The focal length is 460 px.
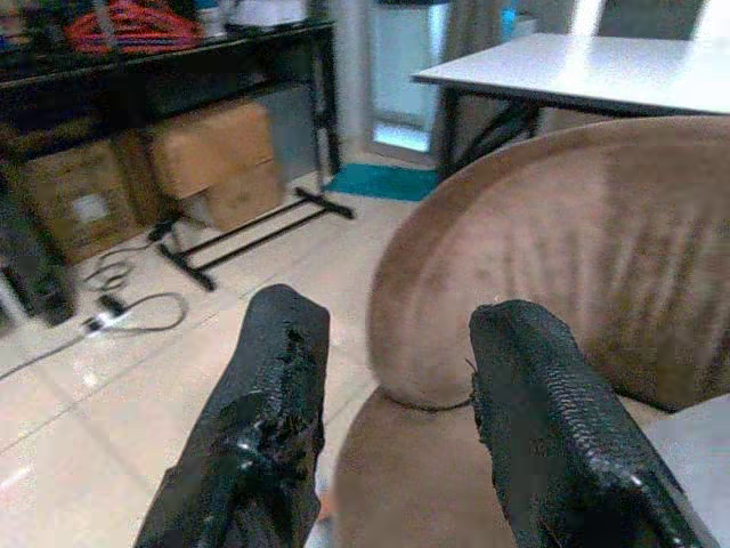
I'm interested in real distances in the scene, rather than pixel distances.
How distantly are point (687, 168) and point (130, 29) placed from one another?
1.243 m

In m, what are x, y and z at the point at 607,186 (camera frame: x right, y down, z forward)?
(0.303, -0.103, 0.582)

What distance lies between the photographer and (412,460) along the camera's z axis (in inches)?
21.94

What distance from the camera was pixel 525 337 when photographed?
0.257ft

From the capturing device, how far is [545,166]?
1.954 ft

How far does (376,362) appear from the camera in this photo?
0.613 meters

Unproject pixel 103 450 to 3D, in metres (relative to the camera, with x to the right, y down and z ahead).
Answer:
(-0.571, 0.393, 1.000)

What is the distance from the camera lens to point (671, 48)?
0.982 m

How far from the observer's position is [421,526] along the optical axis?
48.7cm

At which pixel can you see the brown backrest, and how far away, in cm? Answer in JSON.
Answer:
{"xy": [546, 250], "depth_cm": 58.7}

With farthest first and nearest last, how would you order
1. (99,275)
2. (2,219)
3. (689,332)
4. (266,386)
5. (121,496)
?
(99,275) → (2,219) → (121,496) → (689,332) → (266,386)

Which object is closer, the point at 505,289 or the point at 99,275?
the point at 505,289

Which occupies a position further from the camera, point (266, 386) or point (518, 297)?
point (518, 297)

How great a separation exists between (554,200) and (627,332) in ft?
0.642

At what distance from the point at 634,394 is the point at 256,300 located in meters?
0.680

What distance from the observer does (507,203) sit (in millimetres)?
578

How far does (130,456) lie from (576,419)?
1.131 metres

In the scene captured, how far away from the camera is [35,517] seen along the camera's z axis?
0.892 meters
